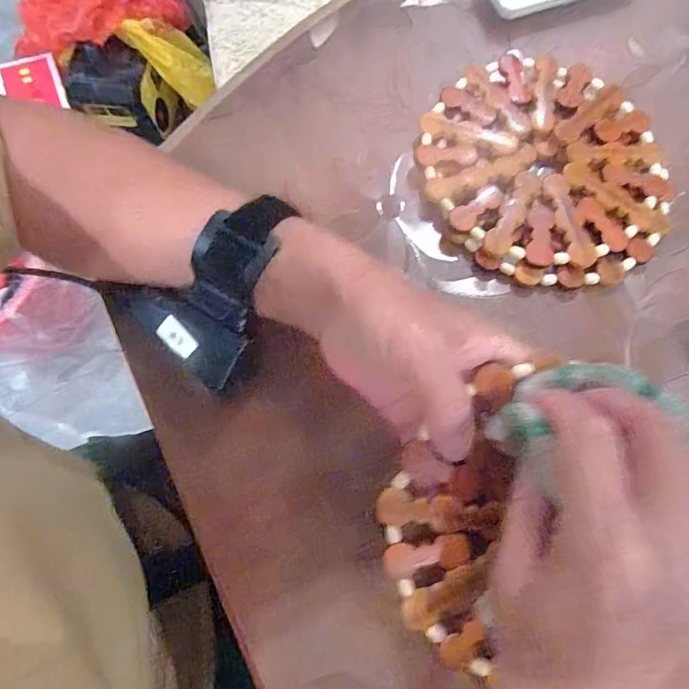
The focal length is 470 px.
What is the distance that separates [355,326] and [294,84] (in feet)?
0.73

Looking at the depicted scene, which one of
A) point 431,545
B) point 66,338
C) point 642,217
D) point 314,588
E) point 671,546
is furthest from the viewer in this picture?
point 66,338

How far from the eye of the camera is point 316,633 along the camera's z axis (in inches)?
9.47

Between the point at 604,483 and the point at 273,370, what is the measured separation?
17.4 centimetres

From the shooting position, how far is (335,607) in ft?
0.80

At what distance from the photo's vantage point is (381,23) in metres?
0.35

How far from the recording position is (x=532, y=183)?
30.0 centimetres

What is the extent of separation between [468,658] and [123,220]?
0.28 meters

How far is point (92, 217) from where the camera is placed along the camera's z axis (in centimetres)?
25.6

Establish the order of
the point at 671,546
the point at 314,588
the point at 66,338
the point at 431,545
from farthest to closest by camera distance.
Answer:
the point at 66,338
the point at 314,588
the point at 431,545
the point at 671,546

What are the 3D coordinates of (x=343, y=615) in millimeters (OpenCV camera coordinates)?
(0, 140, 242)

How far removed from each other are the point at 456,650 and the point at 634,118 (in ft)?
1.15

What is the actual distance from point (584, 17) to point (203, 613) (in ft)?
1.85

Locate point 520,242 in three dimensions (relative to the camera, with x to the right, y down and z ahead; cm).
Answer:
(11.1, -6.4, 28.7)

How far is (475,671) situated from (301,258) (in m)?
0.22

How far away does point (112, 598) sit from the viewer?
0.29m

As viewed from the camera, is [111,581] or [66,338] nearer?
[111,581]

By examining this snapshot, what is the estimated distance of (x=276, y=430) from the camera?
268 millimetres

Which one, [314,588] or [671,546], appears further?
[314,588]

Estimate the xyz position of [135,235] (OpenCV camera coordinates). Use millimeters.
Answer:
(-112, -59, 258)

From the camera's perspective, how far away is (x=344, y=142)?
0.33 meters

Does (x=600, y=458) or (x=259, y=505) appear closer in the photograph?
(x=600, y=458)

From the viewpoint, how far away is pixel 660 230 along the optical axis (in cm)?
29.4
